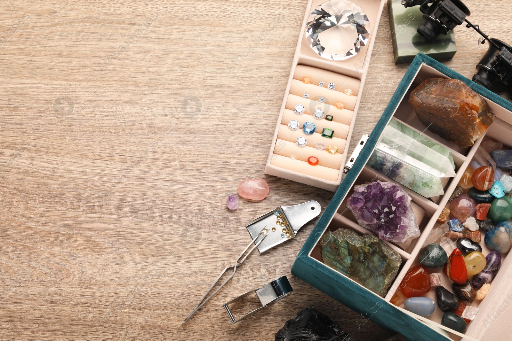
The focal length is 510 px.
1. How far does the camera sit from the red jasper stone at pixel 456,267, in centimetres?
57.8 centimetres
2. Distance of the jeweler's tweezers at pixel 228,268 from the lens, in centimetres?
62.3 centimetres
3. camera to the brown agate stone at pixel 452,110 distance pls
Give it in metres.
0.550 metres
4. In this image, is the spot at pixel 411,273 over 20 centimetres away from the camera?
Yes
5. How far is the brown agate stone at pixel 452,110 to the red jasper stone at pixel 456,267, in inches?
7.0 inches
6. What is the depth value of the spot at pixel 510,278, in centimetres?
55.2 centimetres
